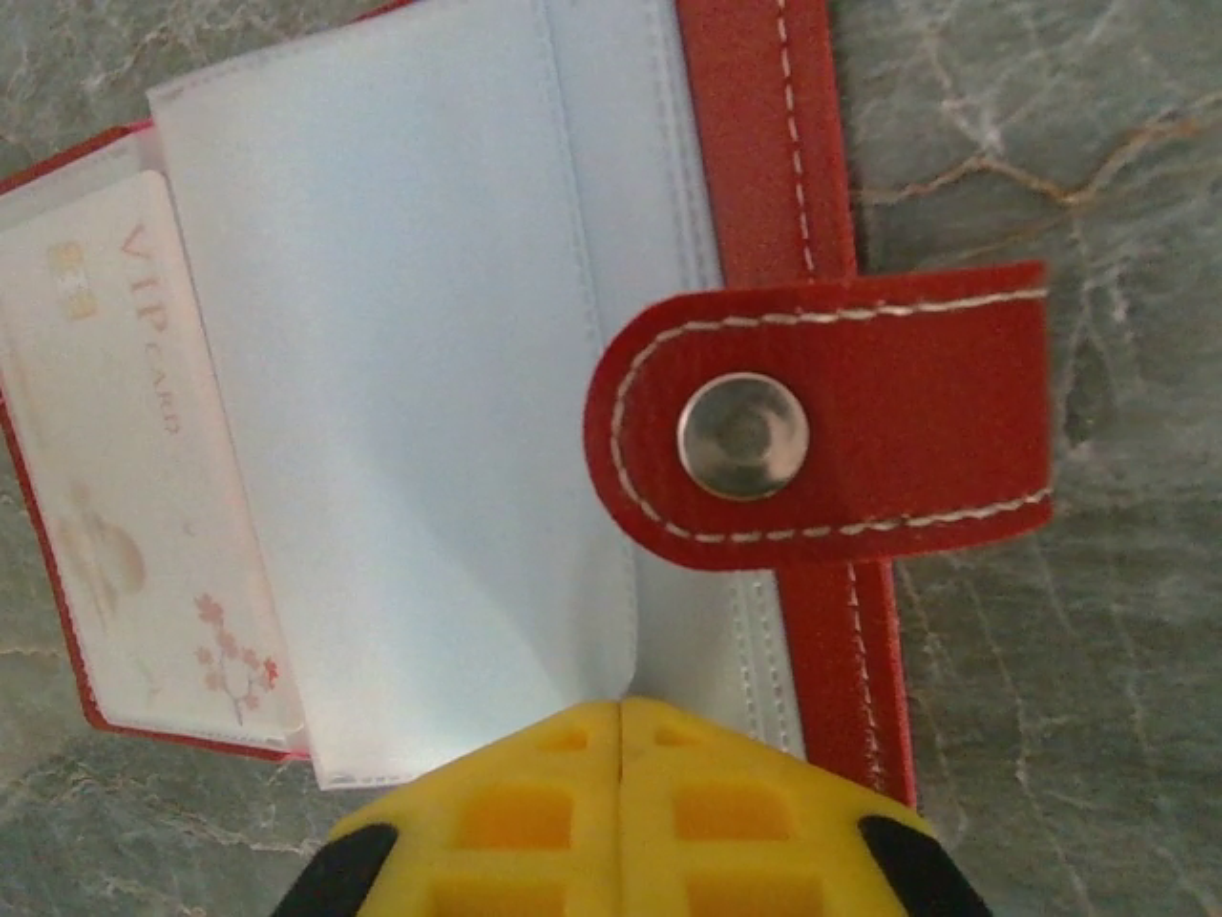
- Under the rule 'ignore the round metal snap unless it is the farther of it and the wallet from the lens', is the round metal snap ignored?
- yes
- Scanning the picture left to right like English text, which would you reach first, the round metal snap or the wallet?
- the wallet
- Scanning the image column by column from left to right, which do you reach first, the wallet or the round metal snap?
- the wallet
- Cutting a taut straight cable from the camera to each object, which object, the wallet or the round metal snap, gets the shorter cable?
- the round metal snap
